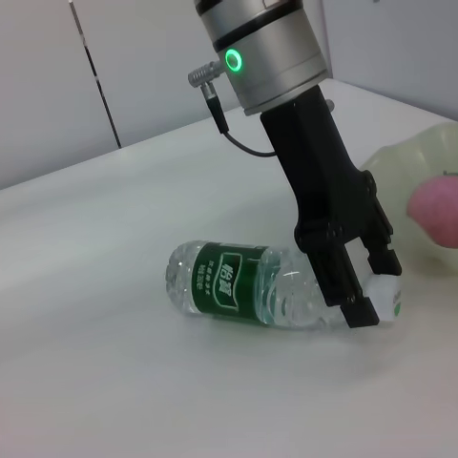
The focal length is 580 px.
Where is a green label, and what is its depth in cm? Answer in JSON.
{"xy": [225, 271], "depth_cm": 43.6}
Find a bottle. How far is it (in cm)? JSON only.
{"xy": [265, 285], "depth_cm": 42.3}
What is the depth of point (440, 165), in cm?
54.9
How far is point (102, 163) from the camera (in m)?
0.84
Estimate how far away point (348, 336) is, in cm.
42.6
